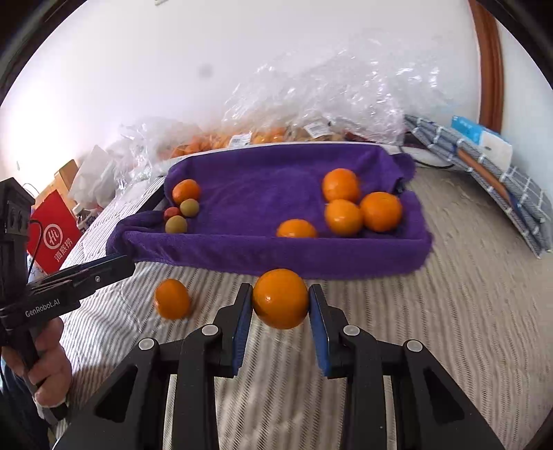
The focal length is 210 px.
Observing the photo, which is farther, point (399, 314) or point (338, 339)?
point (399, 314)

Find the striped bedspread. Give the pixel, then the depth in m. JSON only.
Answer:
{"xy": [449, 311], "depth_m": 0.124}

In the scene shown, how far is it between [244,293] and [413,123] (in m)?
0.38

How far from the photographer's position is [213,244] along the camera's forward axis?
0.17 meters

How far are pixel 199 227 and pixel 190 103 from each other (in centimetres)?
39.8

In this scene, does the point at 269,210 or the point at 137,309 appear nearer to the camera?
the point at 137,309

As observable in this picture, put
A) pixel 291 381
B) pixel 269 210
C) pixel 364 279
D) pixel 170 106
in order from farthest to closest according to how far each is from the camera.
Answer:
pixel 170 106
pixel 269 210
pixel 364 279
pixel 291 381

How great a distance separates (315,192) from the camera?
24.7cm

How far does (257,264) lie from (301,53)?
444mm

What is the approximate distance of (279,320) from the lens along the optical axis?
0.10 meters

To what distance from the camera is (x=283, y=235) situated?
17.8 cm

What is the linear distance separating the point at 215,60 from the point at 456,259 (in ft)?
1.88

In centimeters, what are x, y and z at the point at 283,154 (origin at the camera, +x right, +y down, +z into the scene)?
(0.4, -12.6, 31.3)

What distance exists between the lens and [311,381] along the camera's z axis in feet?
0.37

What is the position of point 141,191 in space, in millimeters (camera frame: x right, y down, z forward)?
(-284, -88, 359)

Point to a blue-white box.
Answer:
(480, 136)

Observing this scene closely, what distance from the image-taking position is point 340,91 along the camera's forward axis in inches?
13.02

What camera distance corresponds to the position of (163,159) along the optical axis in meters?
0.38

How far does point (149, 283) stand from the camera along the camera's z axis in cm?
19.4
